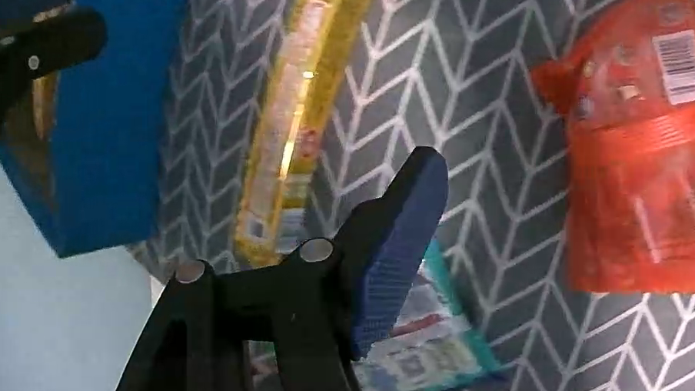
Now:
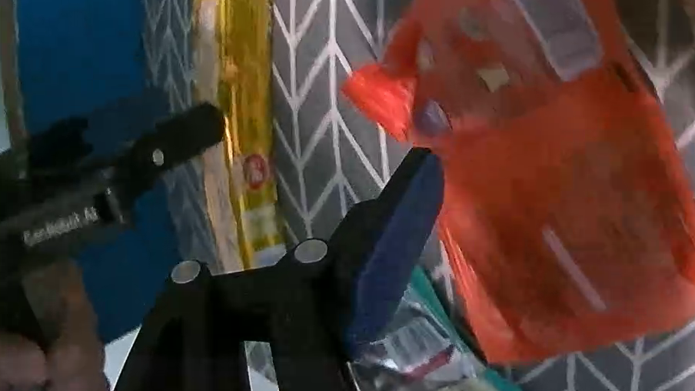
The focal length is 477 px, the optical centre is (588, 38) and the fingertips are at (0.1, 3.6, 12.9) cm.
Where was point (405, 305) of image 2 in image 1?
[418, 272]
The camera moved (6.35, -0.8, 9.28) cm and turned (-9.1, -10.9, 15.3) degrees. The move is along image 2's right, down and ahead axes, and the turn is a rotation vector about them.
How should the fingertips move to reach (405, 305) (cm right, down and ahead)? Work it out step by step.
Match in image 1: (418, 272)
Lens distortion: too large to triangulate
Estimated depth ≈ 17.3 cm
Right of the camera ≈ -8.0 cm
Down from the camera ≈ 11.6 cm
Offset = (right, down, depth) - fingertips = (-8.0, 11.6, 17.3) - (0.1, 3.6, 12.9) = (-8.1, 8.0, 4.4) cm
Between the fingers? no
